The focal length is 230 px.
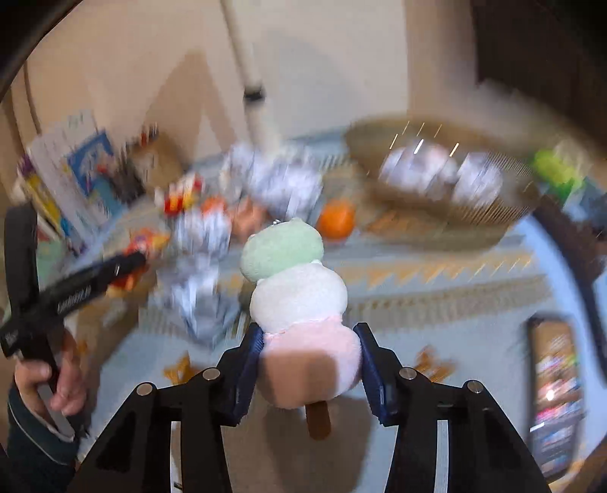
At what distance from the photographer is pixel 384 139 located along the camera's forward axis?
313mm

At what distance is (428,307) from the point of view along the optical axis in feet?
0.570

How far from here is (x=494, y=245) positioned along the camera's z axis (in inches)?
7.82

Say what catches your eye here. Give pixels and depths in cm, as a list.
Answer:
- plush dango skewer (296, 299): 10.9 cm

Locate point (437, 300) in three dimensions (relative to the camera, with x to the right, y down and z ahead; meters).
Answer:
(0.112, 0.031, 0.175)

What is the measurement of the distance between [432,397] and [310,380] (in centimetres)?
5.1

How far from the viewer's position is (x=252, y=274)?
0.125 meters

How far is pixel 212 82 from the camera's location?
309 mm

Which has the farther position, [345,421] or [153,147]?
[153,147]

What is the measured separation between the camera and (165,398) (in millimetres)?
62

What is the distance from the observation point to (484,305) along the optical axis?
0.526ft

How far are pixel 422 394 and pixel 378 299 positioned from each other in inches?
5.11

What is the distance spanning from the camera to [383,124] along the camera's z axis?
0.301 metres

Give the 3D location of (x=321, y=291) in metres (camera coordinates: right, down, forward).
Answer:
(0.007, 0.013, 0.113)

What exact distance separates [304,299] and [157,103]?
50.8 cm

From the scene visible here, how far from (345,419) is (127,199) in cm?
59.4

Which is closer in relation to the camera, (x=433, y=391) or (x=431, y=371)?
(x=433, y=391)

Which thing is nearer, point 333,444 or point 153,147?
point 333,444
